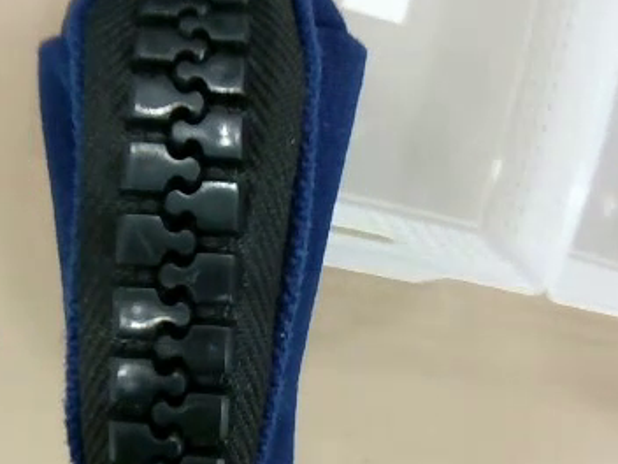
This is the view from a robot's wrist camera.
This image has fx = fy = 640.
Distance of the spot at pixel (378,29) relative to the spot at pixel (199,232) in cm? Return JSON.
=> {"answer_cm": 32.2}
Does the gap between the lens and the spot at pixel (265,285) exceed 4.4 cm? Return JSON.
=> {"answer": true}
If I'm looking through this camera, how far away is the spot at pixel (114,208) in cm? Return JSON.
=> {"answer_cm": 6.4}
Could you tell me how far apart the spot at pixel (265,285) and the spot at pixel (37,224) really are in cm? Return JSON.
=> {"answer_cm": 28.3}
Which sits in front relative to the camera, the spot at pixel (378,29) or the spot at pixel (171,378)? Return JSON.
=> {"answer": "spot at pixel (171,378)"}
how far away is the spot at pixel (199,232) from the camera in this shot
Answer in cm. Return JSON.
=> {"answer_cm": 6.5}
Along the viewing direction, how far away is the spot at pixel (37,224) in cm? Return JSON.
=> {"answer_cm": 31.6}
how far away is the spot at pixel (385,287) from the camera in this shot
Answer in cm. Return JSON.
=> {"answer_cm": 38.4}
